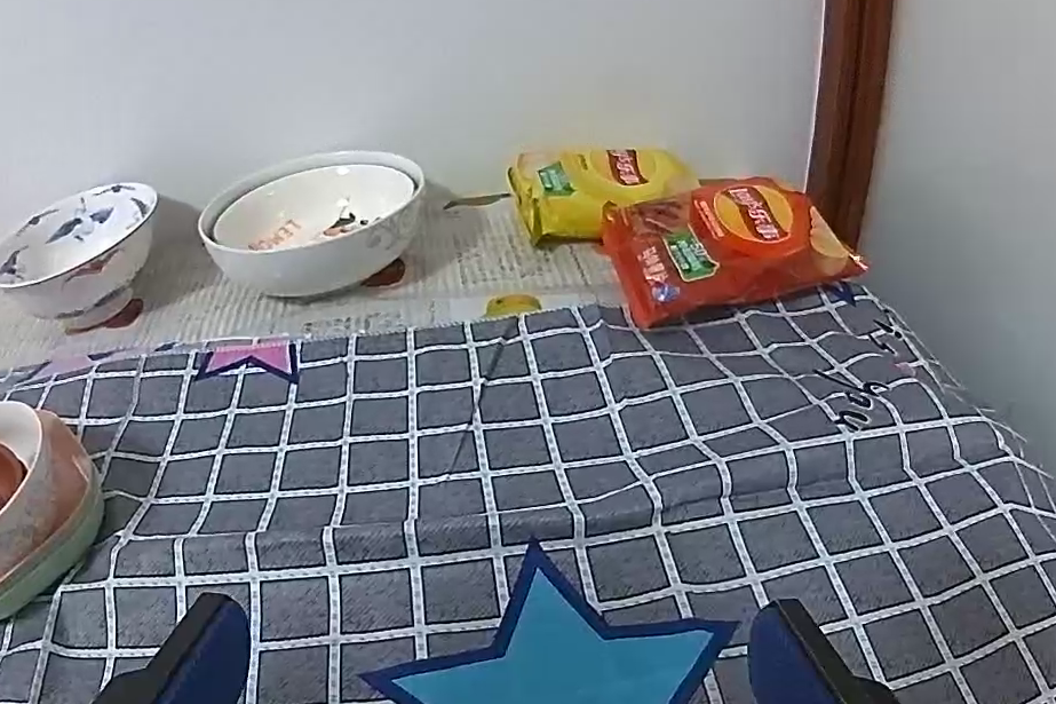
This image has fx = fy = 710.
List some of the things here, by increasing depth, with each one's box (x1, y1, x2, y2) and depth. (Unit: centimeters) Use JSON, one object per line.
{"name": "red chip bag", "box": [602, 177, 867, 327], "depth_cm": 49.4}
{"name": "yellow chip bag", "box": [508, 149, 698, 243], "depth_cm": 57.2}
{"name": "large white bowl", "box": [199, 151, 426, 296], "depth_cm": 63.2}

